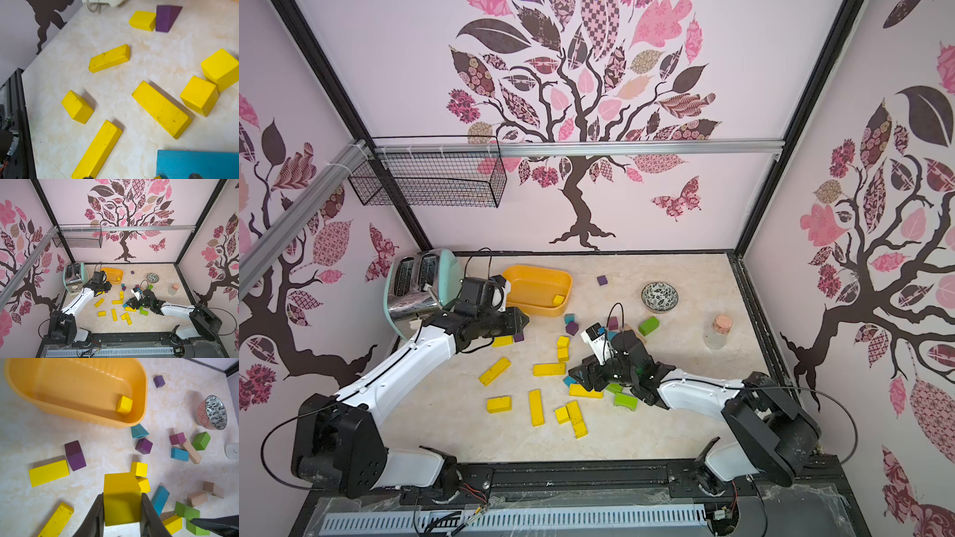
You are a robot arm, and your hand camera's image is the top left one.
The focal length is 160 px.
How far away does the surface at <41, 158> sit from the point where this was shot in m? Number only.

0.327

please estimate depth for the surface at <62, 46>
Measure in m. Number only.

0.502

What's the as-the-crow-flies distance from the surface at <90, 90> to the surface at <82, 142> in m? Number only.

0.097

